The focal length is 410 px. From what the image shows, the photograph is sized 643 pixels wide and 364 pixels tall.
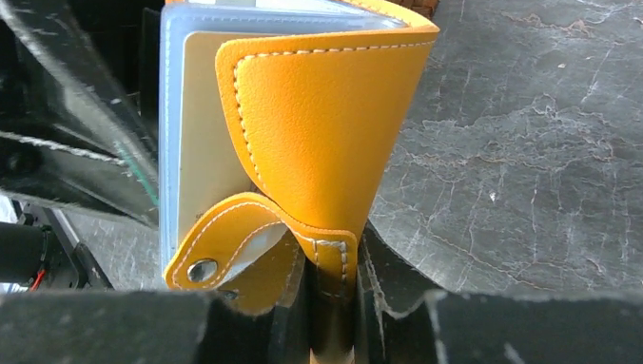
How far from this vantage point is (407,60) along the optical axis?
8.3cm

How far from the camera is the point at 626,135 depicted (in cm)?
17.9

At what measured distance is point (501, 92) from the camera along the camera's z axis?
0.714 feet

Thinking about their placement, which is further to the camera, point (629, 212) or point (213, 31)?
point (629, 212)

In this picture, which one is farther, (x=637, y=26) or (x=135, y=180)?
(x=637, y=26)

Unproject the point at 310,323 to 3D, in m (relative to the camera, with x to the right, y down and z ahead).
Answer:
(-0.003, 0.037, 0.109)

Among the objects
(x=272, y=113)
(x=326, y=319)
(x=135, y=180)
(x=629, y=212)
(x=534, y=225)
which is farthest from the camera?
(x=534, y=225)

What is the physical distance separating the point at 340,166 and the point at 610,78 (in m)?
0.172

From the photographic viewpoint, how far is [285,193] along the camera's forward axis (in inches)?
3.65

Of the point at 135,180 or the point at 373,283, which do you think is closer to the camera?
the point at 373,283

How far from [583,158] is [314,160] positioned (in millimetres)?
160

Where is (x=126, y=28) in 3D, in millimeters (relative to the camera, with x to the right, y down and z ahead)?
(-75, -59, 159)

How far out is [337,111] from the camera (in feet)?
0.271

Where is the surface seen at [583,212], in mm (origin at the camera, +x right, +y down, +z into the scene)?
(120, 14, 182)

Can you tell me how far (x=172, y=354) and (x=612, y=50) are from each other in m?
0.232

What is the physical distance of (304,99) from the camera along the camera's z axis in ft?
0.263

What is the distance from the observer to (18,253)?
17.09 inches

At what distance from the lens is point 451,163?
0.225 m

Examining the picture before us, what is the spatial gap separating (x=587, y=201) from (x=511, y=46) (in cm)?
9.4

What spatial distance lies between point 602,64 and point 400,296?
0.186m

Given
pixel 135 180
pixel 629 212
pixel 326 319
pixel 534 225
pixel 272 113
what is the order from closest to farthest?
pixel 272 113 < pixel 326 319 < pixel 135 180 < pixel 629 212 < pixel 534 225

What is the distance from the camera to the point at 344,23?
3.31 inches
